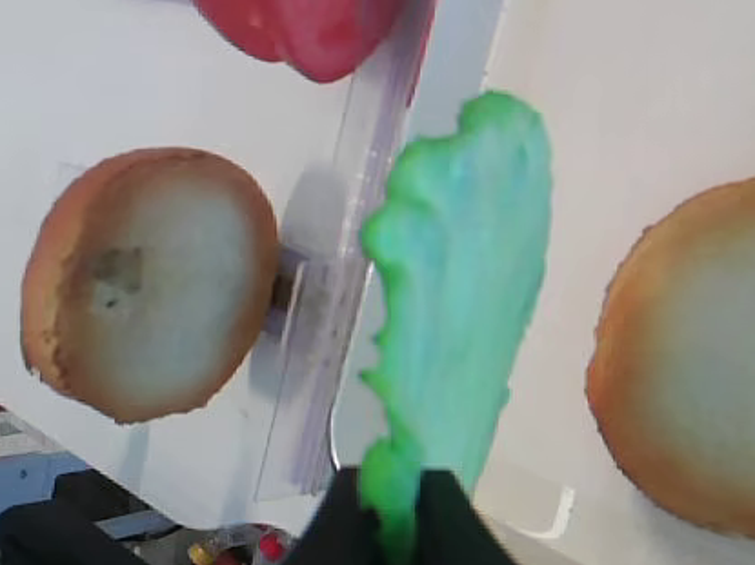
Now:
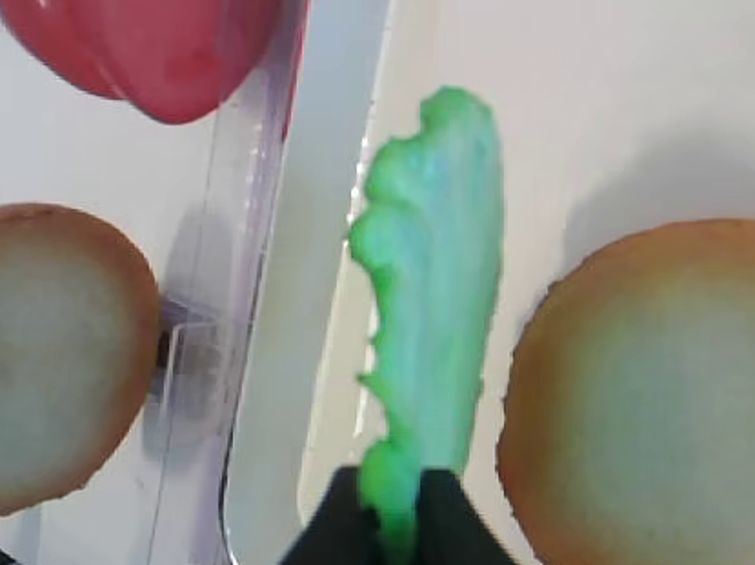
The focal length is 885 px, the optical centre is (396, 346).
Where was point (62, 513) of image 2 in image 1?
[167, 440]
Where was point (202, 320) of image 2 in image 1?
[319, 262]
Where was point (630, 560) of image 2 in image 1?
[702, 468]
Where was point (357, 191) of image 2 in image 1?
hidden
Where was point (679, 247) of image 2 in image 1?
out of view
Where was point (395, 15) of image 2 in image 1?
out of view
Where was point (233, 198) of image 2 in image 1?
[350, 158]
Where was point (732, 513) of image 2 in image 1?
out of view
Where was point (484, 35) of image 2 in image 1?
[592, 17]
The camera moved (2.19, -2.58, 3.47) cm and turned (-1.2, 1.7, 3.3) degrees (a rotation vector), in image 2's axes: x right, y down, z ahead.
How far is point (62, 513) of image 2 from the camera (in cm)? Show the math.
Match in image 1: (167, 440)
Lens distortion: small
With the camera's turn undone = (167, 440) rotated by (1.2, -1.7, -3.3) degrees = (145, 436)
Disparity in x = 145 − 62 = 83 px
Pixels from centre = 145 − 396 = -251 px
Depth = (focal length × move right − pixels from centre × move ahead) / disparity = (885 × 2.19 − (-251) × 3.47) / 83 = (1938.15 − (-870.97)) / 83 = 2809.12 / 83 = 33.8 cm
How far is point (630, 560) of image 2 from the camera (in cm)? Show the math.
Match in image 1: (702, 468)
Lens distortion: small
With the camera's turn undone = (702, 468) rotated by (1.2, -1.7, -3.3) degrees = (678, 431)
Disparity in y = 431 − 560 = -129 px
Pixels from centre = 431 − 346 = 85 px
Depth = (focal length × move down − pixels from centre × move ahead) / disparity = (885 × (-2.58) − 85 × 3.47) / (-129) = (-2283.3 − 294.95) / (-129) = -2578.25 / (-129) = 20.0 cm
